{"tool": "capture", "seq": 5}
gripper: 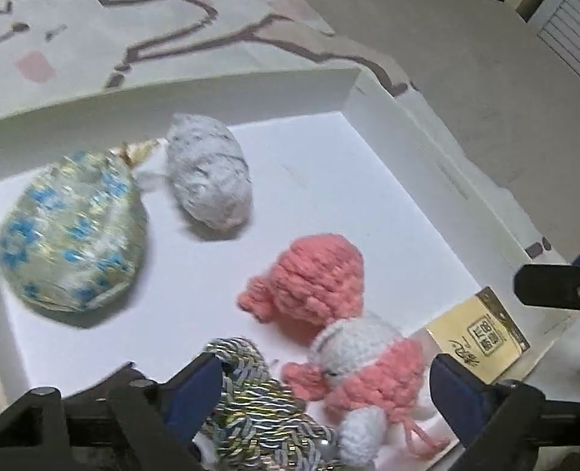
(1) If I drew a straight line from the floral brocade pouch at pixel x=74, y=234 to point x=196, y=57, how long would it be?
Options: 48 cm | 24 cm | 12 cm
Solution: 24 cm
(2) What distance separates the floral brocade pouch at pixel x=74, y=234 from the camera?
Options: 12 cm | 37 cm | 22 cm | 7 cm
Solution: 22 cm
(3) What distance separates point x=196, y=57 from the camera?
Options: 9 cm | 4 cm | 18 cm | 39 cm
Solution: 39 cm
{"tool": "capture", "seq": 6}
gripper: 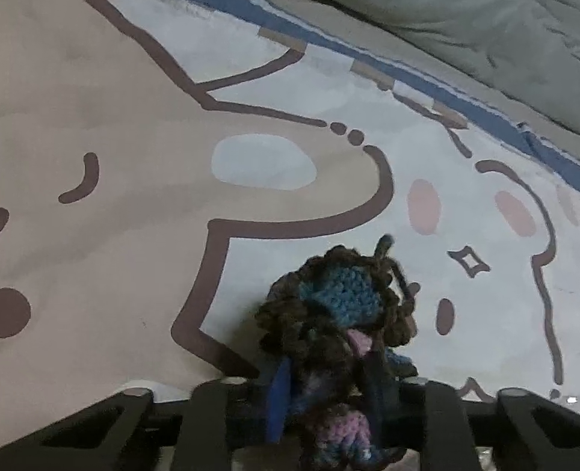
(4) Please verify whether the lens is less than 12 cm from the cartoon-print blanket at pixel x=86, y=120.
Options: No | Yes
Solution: No
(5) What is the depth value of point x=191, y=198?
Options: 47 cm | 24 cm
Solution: 24 cm
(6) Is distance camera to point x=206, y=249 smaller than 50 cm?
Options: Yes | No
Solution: Yes
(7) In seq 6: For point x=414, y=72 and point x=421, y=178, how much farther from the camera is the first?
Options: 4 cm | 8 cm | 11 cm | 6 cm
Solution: 11 cm
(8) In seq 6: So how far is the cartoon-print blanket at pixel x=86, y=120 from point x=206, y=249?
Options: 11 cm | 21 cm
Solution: 11 cm
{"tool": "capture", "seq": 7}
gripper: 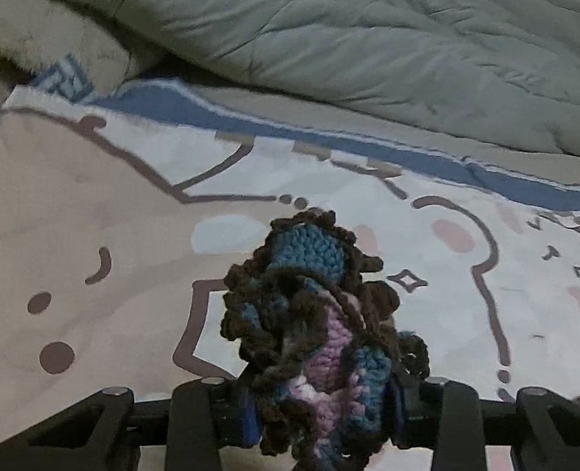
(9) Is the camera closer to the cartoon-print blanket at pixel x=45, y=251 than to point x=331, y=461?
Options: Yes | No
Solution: No
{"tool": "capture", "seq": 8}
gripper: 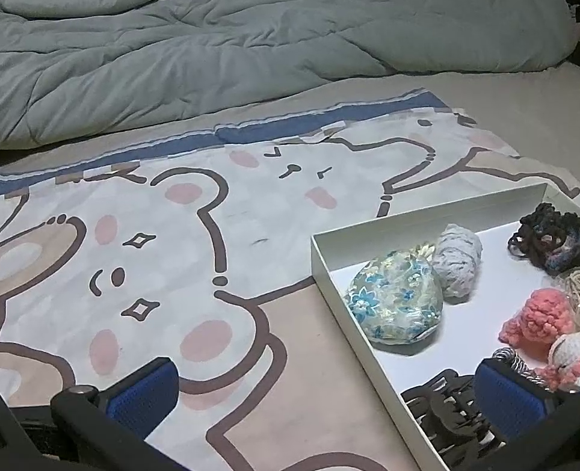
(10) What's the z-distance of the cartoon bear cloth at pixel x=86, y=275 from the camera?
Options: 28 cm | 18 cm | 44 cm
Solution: 44 cm
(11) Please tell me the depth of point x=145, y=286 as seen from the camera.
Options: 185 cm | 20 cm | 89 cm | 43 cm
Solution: 43 cm
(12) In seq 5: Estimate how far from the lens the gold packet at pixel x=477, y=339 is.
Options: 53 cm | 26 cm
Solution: 26 cm
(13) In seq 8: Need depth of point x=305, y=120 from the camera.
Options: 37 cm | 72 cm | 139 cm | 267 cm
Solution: 72 cm
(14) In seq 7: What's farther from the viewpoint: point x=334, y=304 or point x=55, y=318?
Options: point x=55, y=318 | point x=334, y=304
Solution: point x=55, y=318
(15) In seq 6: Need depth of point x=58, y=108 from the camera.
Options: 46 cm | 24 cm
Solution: 24 cm
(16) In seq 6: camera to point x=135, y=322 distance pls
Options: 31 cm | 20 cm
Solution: 20 cm
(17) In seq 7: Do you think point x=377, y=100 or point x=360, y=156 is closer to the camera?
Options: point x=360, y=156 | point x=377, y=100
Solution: point x=360, y=156
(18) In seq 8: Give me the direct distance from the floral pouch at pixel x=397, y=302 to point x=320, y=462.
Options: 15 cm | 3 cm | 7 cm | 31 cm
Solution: 15 cm
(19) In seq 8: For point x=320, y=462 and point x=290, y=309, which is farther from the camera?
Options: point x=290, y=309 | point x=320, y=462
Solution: point x=290, y=309
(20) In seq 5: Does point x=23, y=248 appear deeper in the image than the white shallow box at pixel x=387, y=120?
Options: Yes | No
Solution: No
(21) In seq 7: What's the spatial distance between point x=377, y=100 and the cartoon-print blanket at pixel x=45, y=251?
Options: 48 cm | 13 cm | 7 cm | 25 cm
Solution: 48 cm
